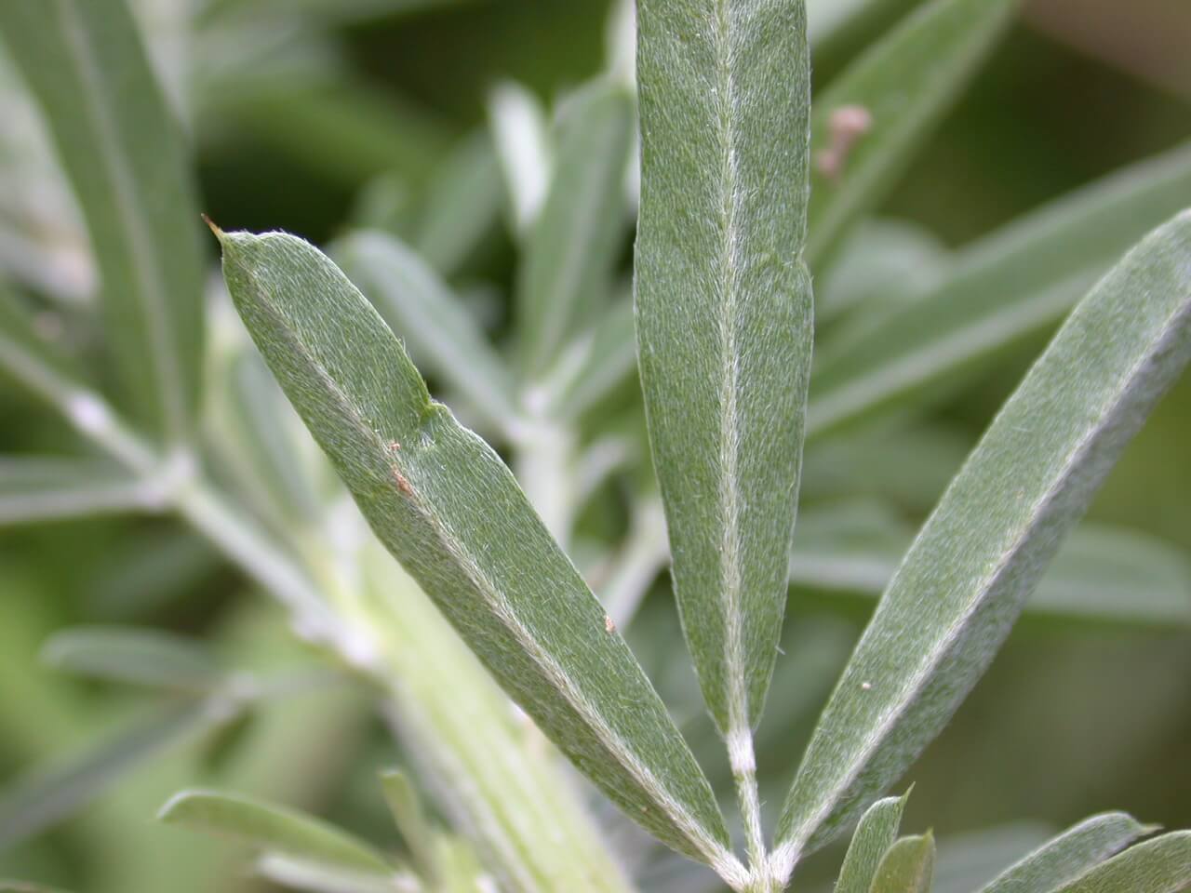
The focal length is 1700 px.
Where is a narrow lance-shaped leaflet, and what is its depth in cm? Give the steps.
Position in the image: (471, 539)
Edges: (237, 233), (732, 876)
Apparent size = √((732 − 237)² + (876 − 233)²) = 811 px
Physical size ≈ 1.9 cm
Distance = focal length × physical size / apparent size = 1700 × 1.9 / 811 = 4.0 cm
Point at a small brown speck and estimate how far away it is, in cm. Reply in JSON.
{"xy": [842, 139], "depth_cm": 5.5}
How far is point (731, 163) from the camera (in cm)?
3.9
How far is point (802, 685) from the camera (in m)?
0.07
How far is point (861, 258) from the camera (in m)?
0.07
